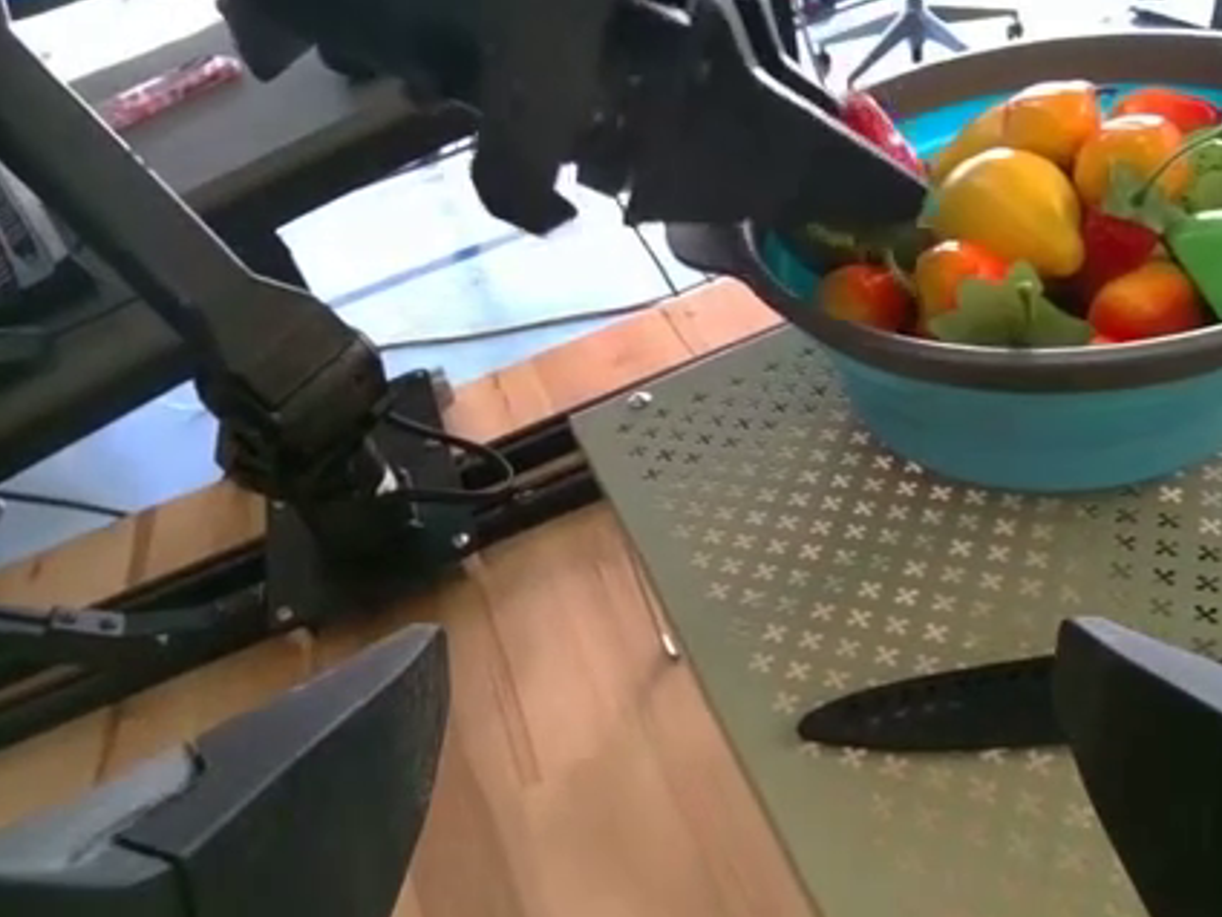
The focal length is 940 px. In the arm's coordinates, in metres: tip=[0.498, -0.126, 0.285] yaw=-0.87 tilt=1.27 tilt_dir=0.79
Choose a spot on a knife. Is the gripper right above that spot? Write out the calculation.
Knife: pixel (966, 707)
Going straight down, the gripper lands: below the image
Error right in the image ≈ 0.033 m
Error up in the image ≈ 0.082 m
Image right, in the arm's axes = (cos(yaw), sin(yaw)) = (cos(-0.87), sin(-0.87)) = (0.645, -0.764)
Image up, in the arm's axes = (-sin(yaw), cos(yaw)) = (0.764, 0.645)
Move = error right × image right + error up × image up = 0.033 × (0.645, -0.764) + 0.082 × (0.764, 0.645) = (0.084, 0.028) m
Goal = tip + move = (0.498, -0.126) + (0.084, 0.028) = (0.582, -0.098) m
Distance to move = √(0.084² + 0.028²) = 0.089 m
Lined up (within 0.02 m)? 0.089 ≥ 0.02, so no
